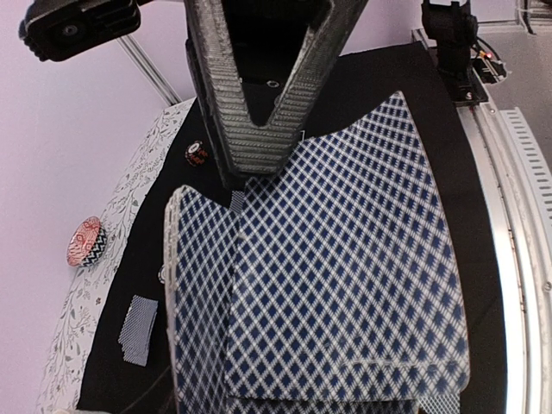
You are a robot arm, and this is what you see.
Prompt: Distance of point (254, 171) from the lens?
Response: 8.4 cm

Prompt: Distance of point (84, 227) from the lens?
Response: 55.4 cm

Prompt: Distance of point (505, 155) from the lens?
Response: 30.7 cm

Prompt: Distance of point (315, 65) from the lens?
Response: 8.3 cm

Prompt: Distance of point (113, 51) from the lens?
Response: 67.8 cm

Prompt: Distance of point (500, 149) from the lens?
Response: 31.5 cm

